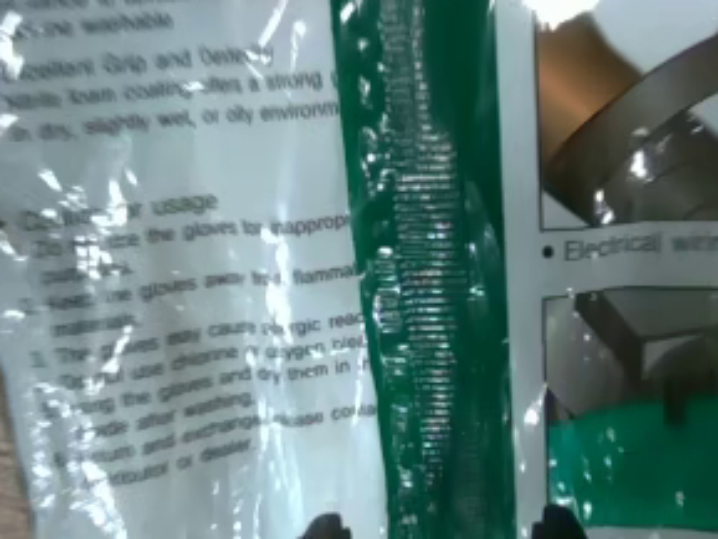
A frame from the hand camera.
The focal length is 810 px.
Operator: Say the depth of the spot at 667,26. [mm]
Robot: Around 95mm.
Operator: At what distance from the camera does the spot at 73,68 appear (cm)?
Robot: Around 10.6cm.
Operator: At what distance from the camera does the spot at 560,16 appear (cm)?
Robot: Around 9.6cm.
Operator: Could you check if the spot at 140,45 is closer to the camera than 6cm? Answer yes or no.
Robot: No.
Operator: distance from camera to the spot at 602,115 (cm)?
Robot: Around 9.8cm.
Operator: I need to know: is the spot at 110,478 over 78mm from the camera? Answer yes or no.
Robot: Yes.
